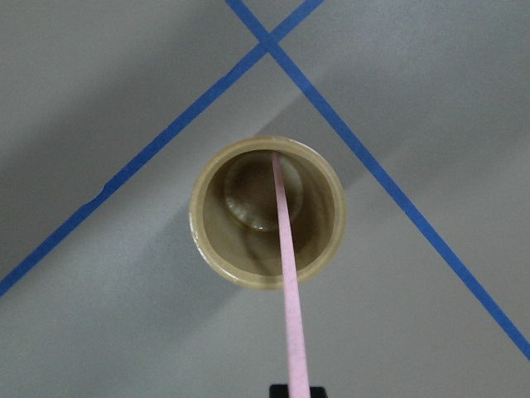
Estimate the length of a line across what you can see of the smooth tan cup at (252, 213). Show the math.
Actual size ≈ 8.4 cm
Edges: (190, 213), (345, 213)
Size in the image = 345 - 190 = 155 px
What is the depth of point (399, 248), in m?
0.329
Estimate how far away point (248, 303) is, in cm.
33.6
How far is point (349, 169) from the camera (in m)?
0.321
